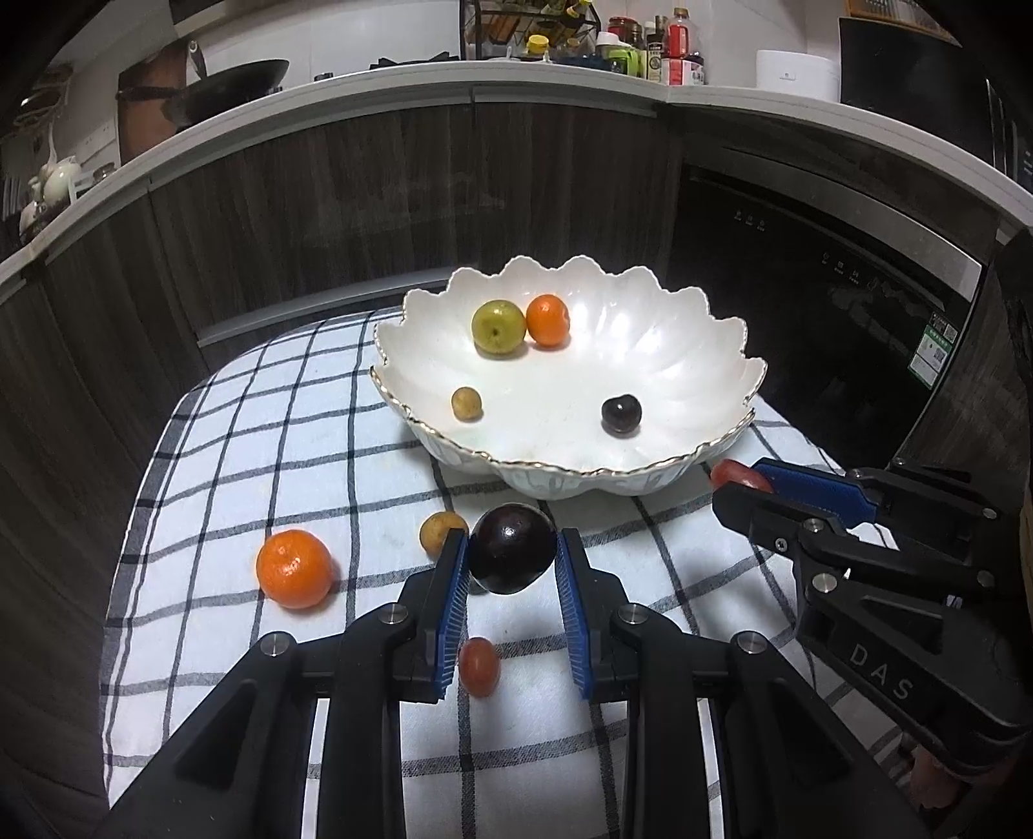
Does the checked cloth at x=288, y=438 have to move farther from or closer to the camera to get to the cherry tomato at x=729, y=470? Closer
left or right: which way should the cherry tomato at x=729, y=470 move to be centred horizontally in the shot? Left
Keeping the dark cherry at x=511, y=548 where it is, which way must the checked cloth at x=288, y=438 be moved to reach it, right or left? Right
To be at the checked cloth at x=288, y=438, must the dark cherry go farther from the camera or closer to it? Farther
